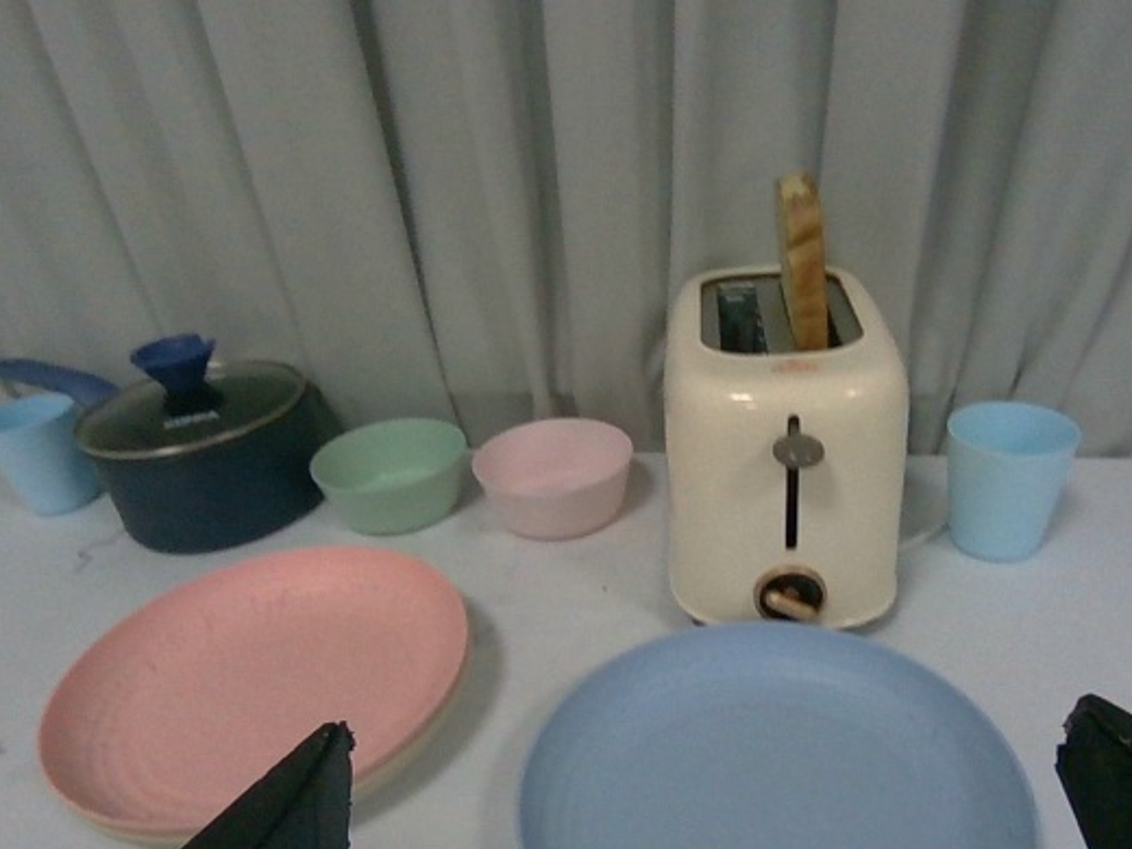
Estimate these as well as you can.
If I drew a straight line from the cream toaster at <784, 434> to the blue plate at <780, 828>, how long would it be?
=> 0.190 metres.
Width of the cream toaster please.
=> 0.125 metres.
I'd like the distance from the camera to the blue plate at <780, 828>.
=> 0.395 metres.
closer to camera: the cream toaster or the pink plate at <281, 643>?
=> The cream toaster.
